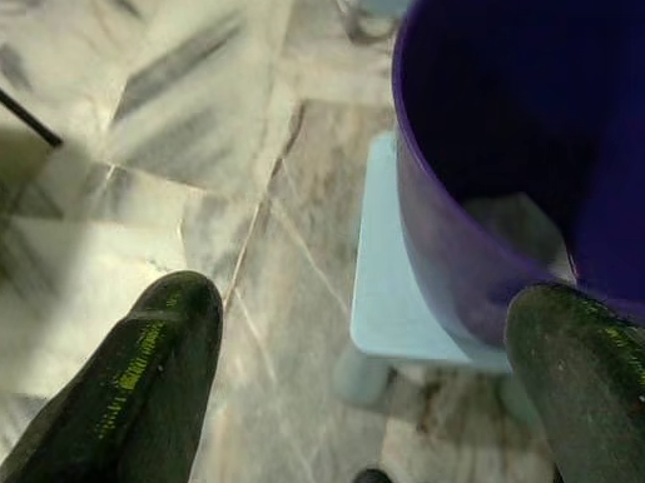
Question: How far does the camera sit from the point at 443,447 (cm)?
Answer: 72.1 centimetres, roughly.

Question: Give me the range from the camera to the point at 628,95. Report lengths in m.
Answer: Estimated at 0.423 metres.

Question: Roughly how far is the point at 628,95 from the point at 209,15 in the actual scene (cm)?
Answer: Around 93.7 centimetres.

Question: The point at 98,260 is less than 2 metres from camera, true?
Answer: Yes.

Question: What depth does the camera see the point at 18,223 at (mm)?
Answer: I'd say 946 millimetres.

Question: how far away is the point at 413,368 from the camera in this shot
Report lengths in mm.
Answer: Somewhere near 768 millimetres.

